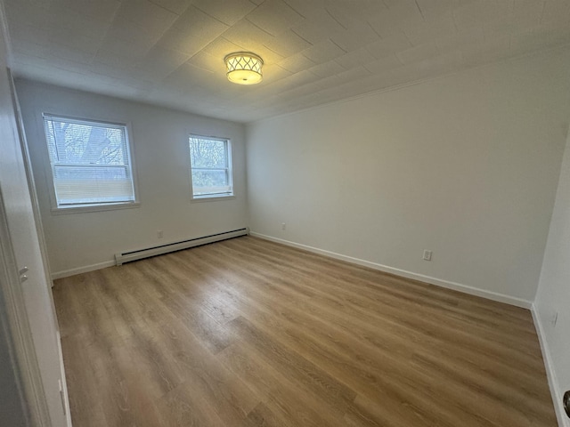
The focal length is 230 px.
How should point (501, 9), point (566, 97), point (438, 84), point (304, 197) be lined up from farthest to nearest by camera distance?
point (304, 197), point (438, 84), point (566, 97), point (501, 9)

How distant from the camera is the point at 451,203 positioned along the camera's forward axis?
2561 millimetres

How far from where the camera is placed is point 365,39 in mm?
1828

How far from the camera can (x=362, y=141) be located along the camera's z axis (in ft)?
10.4

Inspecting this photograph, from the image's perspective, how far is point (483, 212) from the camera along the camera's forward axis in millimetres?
2381

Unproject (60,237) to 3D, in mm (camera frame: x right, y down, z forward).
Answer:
(-2916, 318, 2953)

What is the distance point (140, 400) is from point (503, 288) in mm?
3314

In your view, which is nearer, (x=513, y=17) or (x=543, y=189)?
(x=513, y=17)

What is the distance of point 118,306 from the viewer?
234cm

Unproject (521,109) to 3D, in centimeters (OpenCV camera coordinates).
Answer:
(218, -96, 210)

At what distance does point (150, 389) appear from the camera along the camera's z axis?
145 cm

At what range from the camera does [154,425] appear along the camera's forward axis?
124 cm

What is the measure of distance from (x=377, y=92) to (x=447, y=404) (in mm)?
3120

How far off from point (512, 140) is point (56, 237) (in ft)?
17.2

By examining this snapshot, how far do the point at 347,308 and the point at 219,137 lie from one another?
12.5ft

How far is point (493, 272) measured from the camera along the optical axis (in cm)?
239

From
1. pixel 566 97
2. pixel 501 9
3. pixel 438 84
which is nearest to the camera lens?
pixel 501 9

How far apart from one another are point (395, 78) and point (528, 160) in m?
1.51

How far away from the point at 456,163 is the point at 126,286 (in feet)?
13.3

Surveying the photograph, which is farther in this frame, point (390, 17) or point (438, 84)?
point (438, 84)

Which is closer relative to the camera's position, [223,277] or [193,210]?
[223,277]

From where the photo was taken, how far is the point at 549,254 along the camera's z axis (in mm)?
1986

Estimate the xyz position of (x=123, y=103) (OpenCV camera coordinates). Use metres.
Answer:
(-2.33, -1.59, 3.29)
